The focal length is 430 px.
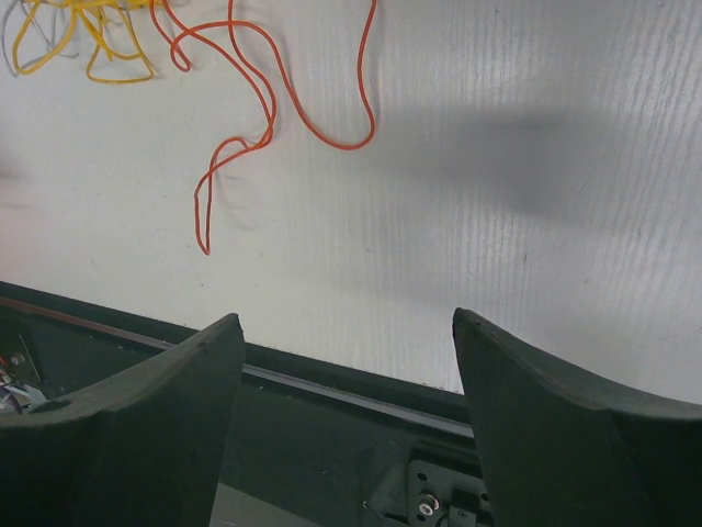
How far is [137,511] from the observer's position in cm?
7.5

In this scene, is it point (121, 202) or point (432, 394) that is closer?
point (432, 394)

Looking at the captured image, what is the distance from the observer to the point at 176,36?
0.23m

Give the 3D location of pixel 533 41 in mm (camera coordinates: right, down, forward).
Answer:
(71, -89, 165)

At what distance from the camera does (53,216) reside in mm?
344

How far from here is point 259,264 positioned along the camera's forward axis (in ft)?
0.89

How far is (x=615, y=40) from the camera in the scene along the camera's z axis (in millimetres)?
155

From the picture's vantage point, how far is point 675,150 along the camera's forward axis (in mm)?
160

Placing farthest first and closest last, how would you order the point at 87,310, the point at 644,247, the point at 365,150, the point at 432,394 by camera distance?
the point at 87,310
the point at 432,394
the point at 365,150
the point at 644,247

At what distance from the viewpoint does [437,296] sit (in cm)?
22.8

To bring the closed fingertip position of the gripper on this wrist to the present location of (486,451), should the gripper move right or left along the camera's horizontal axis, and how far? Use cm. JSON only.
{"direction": "right", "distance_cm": 3.8}

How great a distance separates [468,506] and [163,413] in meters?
0.26

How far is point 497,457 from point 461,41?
15.7 cm

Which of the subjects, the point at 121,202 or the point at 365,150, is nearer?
the point at 365,150

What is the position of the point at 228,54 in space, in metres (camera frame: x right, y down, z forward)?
(-0.061, -0.106, 0.210)

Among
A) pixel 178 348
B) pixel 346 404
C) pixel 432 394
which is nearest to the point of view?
pixel 178 348

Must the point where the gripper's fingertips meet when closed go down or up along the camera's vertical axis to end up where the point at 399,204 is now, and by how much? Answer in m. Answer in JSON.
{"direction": "up", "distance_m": 0.050}

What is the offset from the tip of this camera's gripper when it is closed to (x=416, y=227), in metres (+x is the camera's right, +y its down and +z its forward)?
(0.034, -0.039, 0.068)

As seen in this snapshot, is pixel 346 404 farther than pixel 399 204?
Yes

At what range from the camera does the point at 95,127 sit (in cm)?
28.3

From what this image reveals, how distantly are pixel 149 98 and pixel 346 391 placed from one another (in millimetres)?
221

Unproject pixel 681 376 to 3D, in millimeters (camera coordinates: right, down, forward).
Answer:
(149, 48, 192)

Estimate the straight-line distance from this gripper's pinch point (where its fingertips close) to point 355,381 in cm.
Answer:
14.2

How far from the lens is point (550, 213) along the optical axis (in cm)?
18.8

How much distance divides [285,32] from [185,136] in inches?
3.57

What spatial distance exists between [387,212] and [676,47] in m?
0.13

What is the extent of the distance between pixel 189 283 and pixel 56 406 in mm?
242
